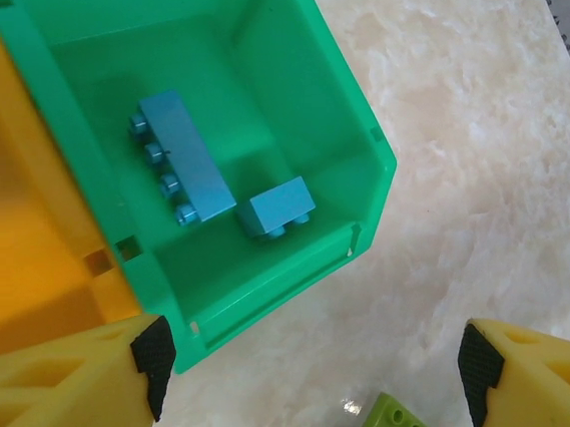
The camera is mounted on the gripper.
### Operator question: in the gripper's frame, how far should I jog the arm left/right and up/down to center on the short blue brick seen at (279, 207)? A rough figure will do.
18 millimeters to the left / 24 millimeters down.

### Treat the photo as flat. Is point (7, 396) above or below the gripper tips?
Below.

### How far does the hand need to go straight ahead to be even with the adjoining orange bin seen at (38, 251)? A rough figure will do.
About 79 millimeters.

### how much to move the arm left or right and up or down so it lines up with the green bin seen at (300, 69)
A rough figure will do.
8 millimeters to the left / 41 millimeters up.

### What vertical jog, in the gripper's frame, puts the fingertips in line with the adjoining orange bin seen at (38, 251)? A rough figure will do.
31 millimeters down.

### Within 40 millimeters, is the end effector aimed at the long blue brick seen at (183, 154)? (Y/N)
N.

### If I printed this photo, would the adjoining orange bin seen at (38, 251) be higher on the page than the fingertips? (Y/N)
Y.

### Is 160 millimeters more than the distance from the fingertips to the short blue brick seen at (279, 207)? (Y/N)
Y.

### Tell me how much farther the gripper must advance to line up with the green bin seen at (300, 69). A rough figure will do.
About 135 millimeters.

